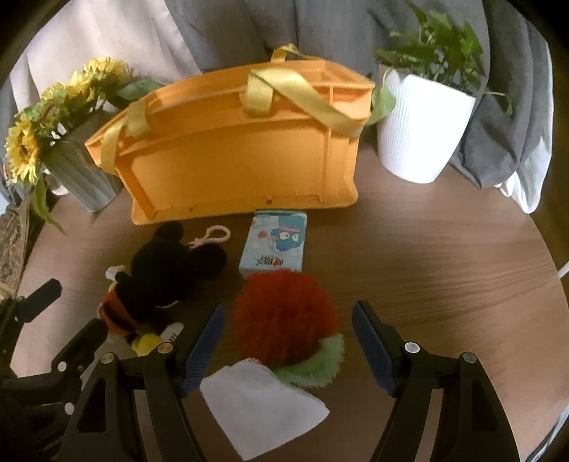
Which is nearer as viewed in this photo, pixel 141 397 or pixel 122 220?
pixel 141 397

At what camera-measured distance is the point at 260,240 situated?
192 mm

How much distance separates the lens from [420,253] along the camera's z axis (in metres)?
0.205

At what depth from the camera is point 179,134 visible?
15.4 cm

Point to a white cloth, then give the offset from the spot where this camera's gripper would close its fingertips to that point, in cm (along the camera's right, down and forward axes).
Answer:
(263, 409), offset (-1.9, 8.3, -0.4)

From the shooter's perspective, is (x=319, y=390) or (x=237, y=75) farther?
(x=237, y=75)

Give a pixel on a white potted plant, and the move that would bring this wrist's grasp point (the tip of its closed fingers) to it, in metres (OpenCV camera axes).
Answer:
(423, 135), offset (0.164, -0.170, 0.076)

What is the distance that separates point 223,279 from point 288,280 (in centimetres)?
8.6

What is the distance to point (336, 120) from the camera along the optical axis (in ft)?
0.482

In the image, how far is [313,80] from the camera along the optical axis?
0.827 ft

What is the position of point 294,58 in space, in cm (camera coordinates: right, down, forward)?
(1.0, -27.7, 23.8)

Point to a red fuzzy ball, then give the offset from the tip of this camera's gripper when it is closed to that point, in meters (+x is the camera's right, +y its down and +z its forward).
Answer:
(285, 313), offset (-0.003, 0.004, -0.004)

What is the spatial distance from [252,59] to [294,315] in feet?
1.239

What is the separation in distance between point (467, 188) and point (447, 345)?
27.3cm

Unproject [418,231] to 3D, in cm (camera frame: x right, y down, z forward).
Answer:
(15.1, -1.6, 22.3)

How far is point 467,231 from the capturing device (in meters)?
0.217

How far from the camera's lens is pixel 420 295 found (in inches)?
7.00

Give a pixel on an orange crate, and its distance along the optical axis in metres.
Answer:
(231, 164), 0.199 metres

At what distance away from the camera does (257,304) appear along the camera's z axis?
13.3 cm

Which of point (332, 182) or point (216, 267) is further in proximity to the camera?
point (332, 182)

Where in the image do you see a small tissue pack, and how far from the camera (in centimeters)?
[276,245], 18.6 centimeters

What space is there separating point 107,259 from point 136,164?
143 mm
